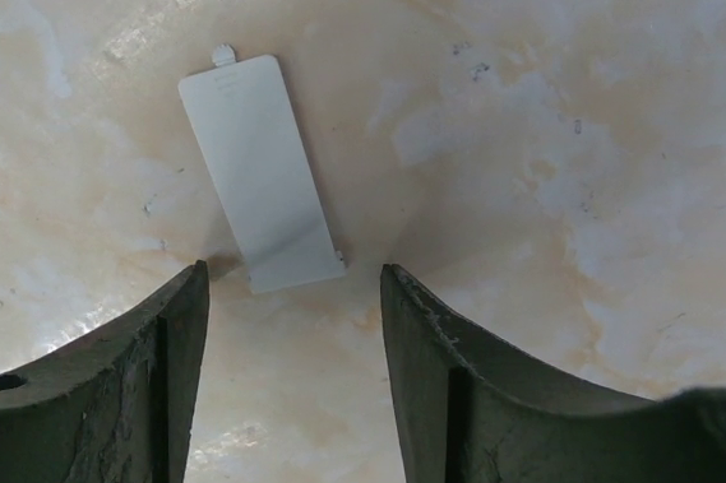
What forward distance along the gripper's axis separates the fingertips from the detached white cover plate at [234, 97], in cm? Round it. Roughly 2 centimetres.
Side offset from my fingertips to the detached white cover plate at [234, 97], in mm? Roughly 13 millimetres to the left for the detached white cover plate at [234, 97].
